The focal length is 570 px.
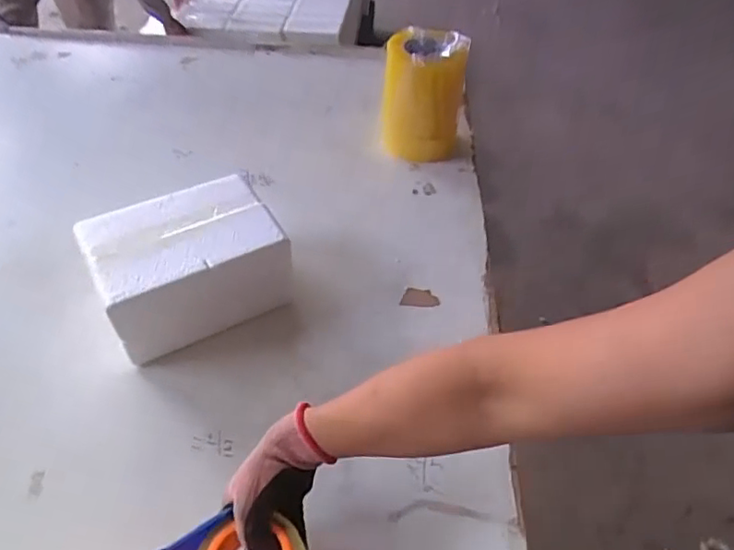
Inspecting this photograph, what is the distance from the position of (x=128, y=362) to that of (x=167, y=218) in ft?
0.596

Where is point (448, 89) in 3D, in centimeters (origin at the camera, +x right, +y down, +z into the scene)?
(14.0, -31.8, 98.2)

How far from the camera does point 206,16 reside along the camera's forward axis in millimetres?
2493

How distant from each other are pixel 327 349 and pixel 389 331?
3.42 inches

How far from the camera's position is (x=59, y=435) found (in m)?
0.641

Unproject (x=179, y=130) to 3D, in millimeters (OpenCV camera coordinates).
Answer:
(-389, -299, 1189)

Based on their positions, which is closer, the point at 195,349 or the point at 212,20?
the point at 195,349

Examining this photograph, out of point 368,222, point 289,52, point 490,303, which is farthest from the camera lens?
point 289,52

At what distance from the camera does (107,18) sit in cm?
237.7

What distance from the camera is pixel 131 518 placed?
577mm

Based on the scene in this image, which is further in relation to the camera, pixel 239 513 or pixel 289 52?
pixel 289 52

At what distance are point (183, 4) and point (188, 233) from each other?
203.8 centimetres

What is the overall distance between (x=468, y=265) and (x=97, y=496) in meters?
0.632

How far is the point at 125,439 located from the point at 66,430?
0.233 ft

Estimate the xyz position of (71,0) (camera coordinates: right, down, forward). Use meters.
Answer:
(-1.185, -1.100, 2.298)

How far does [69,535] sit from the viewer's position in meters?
0.567

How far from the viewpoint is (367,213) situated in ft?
3.090

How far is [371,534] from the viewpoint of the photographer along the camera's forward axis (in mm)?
584

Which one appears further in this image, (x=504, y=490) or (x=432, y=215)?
(x=432, y=215)

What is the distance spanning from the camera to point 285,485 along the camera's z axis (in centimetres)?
50.3

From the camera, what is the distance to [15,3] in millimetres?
1976

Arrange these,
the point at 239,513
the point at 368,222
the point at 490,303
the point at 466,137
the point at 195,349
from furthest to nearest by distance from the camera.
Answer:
1. the point at 466,137
2. the point at 368,222
3. the point at 490,303
4. the point at 195,349
5. the point at 239,513

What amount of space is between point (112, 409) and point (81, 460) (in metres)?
0.061
